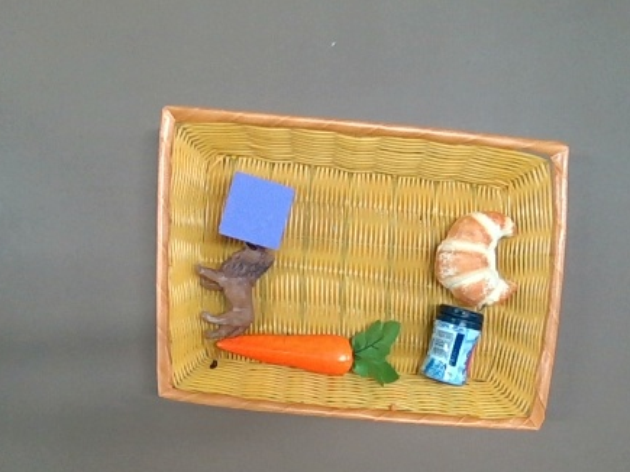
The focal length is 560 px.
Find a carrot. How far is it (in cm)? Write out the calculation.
Location: (329, 355)
Endpoints: (231, 352), (388, 352)
Size in pixels = 388 − 231 = 157 px
Physical size ≈ 16.6 cm
Depth = focal length × physical size ÷ size in pixels = 560 × 16.6 ÷ 157 = 59.2 cm
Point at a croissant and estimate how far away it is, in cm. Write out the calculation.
Location: (467, 265)
Endpoints: (472, 213), (476, 306)
Size in pixels = √((476 − 472)² + (306 − 213)²) = 93 px
Physical size ≈ 9.5 cm
Depth = focal length × physical size ÷ size in pixels = 560 × 9.5 ÷ 93 = 57.2 cm
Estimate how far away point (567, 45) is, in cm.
59.0
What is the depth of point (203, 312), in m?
0.589
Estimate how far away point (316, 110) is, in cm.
59.2
